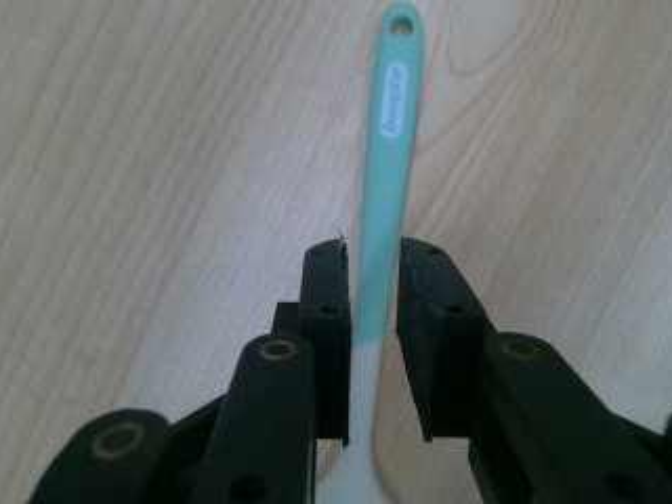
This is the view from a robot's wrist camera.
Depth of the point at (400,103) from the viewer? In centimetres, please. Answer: 14.3
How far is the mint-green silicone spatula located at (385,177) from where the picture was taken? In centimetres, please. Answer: 14.3
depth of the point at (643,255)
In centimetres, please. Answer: 13.8
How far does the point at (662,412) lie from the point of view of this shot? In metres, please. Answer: 0.137
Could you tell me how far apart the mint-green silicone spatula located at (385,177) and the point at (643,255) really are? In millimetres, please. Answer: 81
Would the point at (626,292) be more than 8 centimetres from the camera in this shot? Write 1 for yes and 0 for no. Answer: 1
